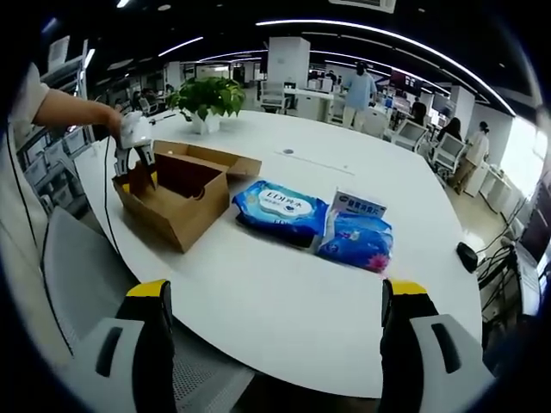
[request] If I'm looking through this camera, how far away is the box @ x=347, y=201?
[reply] 14.2 in.
[request] ok so the blue wipes pack @ x=291, y=215 and the blue packet @ x=356, y=240, which one is further away from the camera in this shot
[reply] The blue wipes pack.
[request] In the real world, how long is the blue wipes pack @ x=291, y=215?
[reply] 7.0 in.
